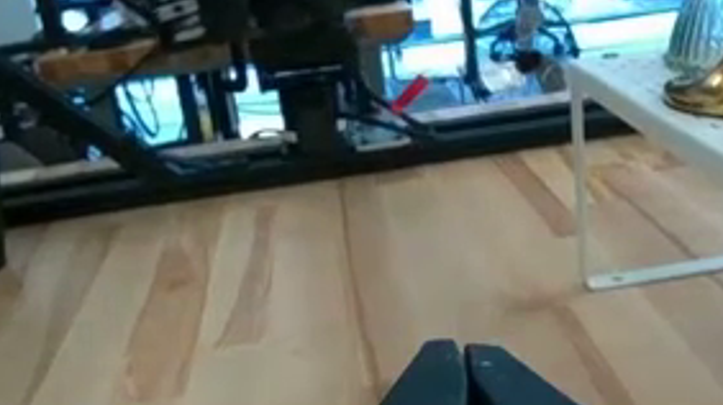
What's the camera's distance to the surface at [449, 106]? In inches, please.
approx. 34.0 inches
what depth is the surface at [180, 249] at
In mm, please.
approx. 643 millimeters
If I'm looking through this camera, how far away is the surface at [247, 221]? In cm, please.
approx. 68.7 centimeters
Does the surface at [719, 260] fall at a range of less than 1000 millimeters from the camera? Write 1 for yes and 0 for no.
1
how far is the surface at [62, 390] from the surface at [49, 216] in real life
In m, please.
approx. 0.321 meters
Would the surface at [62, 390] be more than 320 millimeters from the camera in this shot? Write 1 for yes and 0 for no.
1
